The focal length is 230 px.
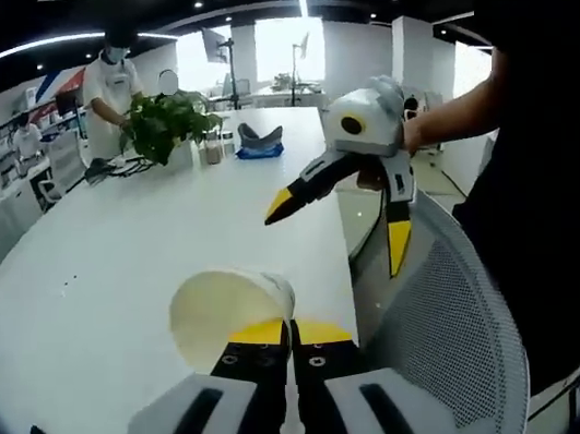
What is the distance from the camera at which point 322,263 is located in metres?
0.410

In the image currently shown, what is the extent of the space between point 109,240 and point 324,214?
55.5cm

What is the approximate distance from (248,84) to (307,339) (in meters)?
5.410

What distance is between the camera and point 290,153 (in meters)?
0.877

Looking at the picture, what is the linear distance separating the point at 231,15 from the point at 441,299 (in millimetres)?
6207

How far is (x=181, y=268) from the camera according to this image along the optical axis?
400 mm

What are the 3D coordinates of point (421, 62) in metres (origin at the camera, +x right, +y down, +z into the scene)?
(2.912, -3.366, 3.615)

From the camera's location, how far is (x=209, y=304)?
112 millimetres

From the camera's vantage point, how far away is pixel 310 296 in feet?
1.158

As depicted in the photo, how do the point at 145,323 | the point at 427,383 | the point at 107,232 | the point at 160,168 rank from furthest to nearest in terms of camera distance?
the point at 160,168 > the point at 107,232 > the point at 145,323 > the point at 427,383

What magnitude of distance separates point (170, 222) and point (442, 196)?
2.814 metres

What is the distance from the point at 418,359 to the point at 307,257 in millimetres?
265

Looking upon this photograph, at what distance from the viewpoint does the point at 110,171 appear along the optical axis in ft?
2.740

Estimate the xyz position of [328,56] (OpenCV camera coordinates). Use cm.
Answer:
(94.6, -389.3, 455.6)

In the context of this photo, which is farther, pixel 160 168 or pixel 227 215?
pixel 160 168

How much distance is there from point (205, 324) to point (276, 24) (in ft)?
20.548

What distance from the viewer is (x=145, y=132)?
0.623 metres

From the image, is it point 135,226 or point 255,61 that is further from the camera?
point 255,61

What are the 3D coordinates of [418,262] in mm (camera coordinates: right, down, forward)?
(189, 68, 297)

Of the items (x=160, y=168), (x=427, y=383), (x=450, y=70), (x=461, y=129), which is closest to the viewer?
(x=427, y=383)

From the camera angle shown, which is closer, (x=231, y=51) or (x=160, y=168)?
(x=160, y=168)

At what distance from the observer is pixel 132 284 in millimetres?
359

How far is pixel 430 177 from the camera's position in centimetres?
275.3
